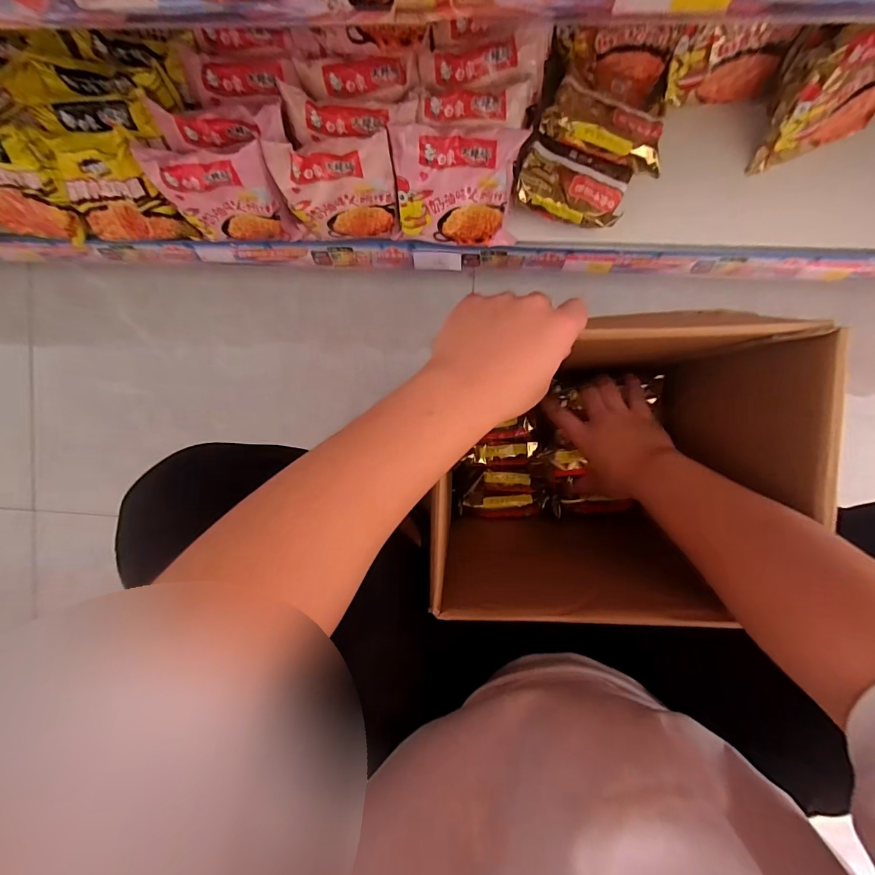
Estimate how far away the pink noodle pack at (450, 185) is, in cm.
53.9
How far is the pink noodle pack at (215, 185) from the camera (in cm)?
54.1
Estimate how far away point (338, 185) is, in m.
0.520
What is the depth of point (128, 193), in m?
0.536
